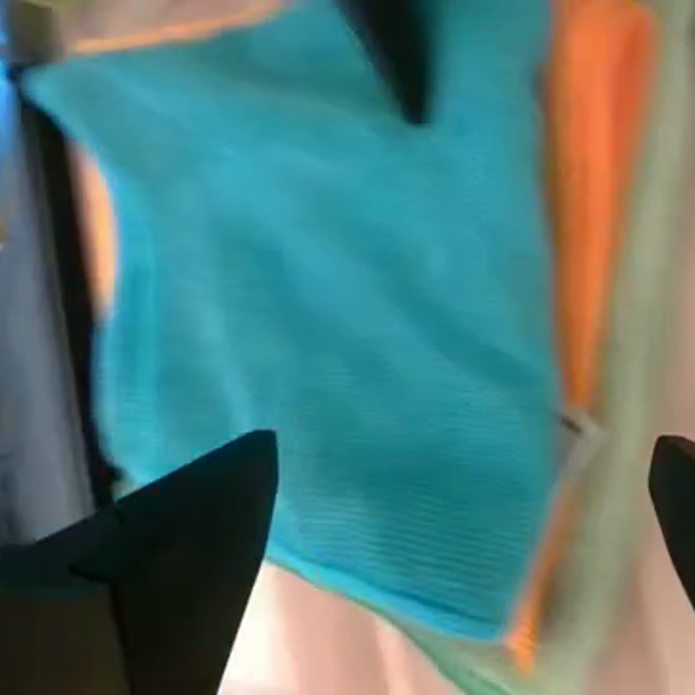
Prompt: The teal towel at pixel 331,290: nearer than 0.14 metres to the end effector's fingertips? Reply YES or NO.
Response: YES

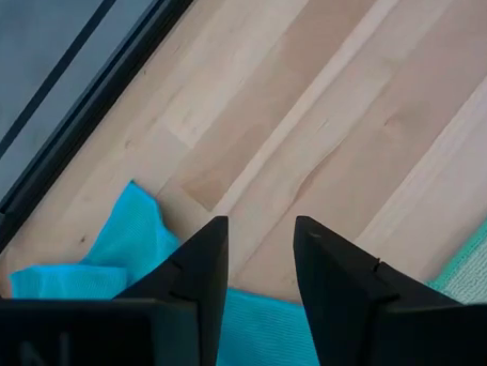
Prompt: The teal towel at pixel 116,253: nearer than 0.1 metres to the end effector's fingertips? Reply YES or NO.
Response: NO

